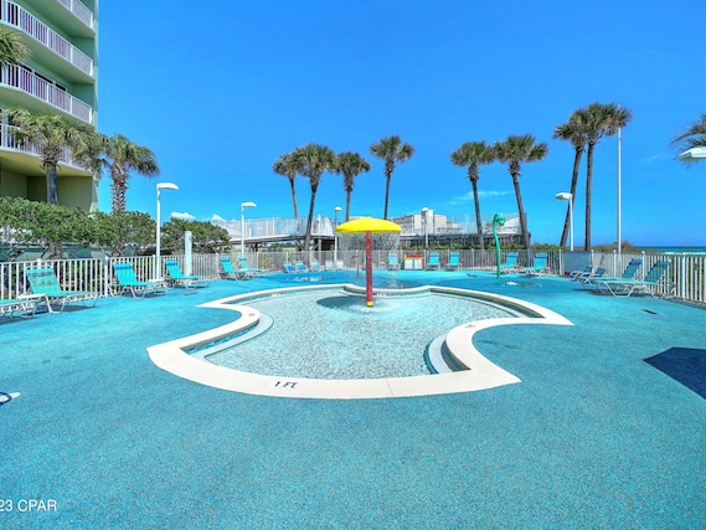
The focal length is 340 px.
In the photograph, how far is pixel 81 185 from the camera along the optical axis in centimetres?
1927

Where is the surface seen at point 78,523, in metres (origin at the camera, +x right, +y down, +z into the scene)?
(-1.32, 1.25, 1.71)

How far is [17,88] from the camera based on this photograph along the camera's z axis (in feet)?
48.8

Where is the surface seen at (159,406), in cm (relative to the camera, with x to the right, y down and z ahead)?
(-162, 119, 294)

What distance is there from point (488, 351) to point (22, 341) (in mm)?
6484

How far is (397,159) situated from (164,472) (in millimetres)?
31148

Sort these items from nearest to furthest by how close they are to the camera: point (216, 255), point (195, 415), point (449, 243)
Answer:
1. point (195, 415)
2. point (216, 255)
3. point (449, 243)

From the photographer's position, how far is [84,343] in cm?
498

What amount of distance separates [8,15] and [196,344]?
19211 millimetres

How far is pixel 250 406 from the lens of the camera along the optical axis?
9.60ft

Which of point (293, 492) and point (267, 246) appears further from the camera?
point (267, 246)

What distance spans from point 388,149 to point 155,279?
24.3 metres

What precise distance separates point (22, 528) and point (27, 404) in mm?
1790

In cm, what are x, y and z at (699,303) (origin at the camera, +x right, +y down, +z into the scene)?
(831, 92, 790)

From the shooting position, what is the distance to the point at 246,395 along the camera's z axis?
3.15m

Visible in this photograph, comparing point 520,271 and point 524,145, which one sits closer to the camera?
point 520,271

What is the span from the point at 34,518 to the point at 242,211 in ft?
57.8

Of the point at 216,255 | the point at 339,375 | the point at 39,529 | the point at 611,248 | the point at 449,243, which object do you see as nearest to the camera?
the point at 39,529

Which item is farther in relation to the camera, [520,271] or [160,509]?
[520,271]

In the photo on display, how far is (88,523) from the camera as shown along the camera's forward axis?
1702 millimetres

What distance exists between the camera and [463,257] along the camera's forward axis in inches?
934

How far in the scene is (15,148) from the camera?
48.5ft

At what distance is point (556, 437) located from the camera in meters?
2.33
